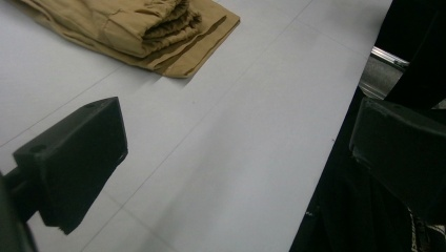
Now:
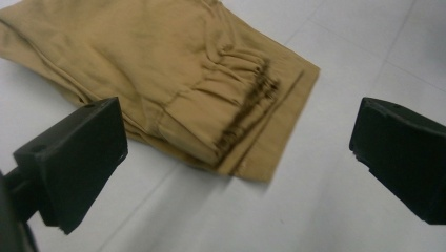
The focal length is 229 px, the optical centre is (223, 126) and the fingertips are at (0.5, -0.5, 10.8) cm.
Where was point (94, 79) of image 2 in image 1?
[58, 3]
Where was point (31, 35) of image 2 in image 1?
out of view
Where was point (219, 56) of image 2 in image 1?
out of view
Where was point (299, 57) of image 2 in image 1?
[224, 8]
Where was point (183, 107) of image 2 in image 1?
[122, 16]
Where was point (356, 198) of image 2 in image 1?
[252, 94]
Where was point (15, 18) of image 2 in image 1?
out of view
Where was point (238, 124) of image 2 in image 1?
[165, 37]
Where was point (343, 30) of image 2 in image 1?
out of view
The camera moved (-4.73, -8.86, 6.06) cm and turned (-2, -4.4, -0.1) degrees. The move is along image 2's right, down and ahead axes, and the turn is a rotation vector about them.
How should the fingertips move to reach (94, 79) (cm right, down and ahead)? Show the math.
In image 1: (58, 3)
Lens distortion: small
With the camera's turn undone = (58, 3) rotated by (2, 4.4, 0.1) degrees = (81, -1)
Disparity in y = -1 - 79 = -80 px
Pixels from centre = -1 - 126 = -127 px
Depth = (focal length * move down - pixels from centre * move ahead) / disparity = (229 * (-8.86) - (-127) * 6.06) / (-80) = (-2028.94 - (-769.62)) / (-80) = -1259.32 / (-80) = 15.7 cm
Right of the camera = (x - centre x) * depth / focal length = (94 - 223) * 15.7 / 229 = -8.8 cm
Down from the camera = (y - centre y) * depth / focal length = (79 - 126) * 15.7 / 229 = -3.2 cm
From the fingertips = (right, down, depth) - fingertips = (-8.8, -3.2, 15.7) - (0.5, -0.5, 10.8) = (-9.3, -2.7, 4.9) cm
Would closing now pinch that exact spot? no
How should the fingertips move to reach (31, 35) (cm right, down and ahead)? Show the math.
In image 1: out of view, so can't triangulate
Depth ≈ 15.7 cm
Right of the camera = (x - centre x) * depth / focal length = (31 - 223) * 15.7 / 229 = -13.2 cm
Down from the camera = (y - centre y) * depth / focal length = (35 - 126) * 15.7 / 229 = -6.2 cm
From the fingertips = (right, down, depth) - fingertips = (-13.2, -6.2, 15.7) - (0.5, -0.5, 10.8) = (-13.7, -5.7, 4.9) cm
Would closing now pinch that exact spot? no
